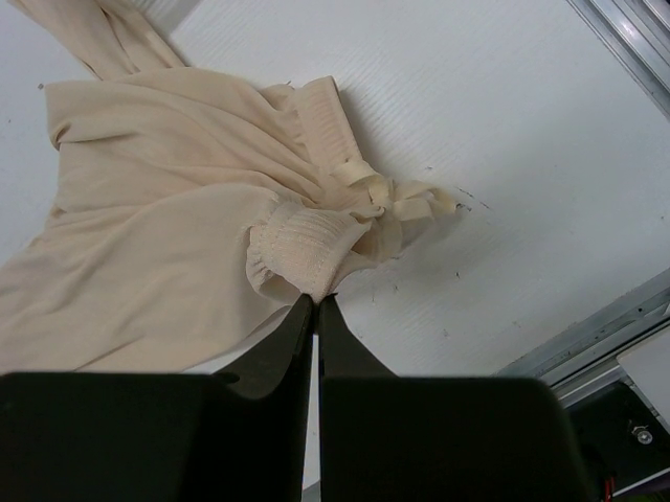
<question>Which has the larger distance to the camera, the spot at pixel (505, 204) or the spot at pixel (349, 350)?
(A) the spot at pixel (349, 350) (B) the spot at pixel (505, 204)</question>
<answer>(B)</answer>
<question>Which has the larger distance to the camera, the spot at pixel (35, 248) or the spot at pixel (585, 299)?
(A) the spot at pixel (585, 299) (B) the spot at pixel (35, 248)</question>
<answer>(B)</answer>
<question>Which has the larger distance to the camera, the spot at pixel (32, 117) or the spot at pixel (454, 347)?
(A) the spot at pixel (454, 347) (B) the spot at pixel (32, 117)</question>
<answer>(B)</answer>
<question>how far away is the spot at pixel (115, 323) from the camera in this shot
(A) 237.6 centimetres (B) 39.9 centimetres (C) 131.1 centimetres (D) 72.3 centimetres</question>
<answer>(B)</answer>
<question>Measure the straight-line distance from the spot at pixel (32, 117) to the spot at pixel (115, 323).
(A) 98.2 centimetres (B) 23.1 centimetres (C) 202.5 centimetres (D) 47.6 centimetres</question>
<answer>(B)</answer>
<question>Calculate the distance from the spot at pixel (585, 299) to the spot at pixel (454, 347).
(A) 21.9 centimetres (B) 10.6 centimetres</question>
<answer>(B)</answer>
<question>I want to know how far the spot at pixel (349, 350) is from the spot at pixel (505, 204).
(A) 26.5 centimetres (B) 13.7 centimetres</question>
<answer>(A)</answer>
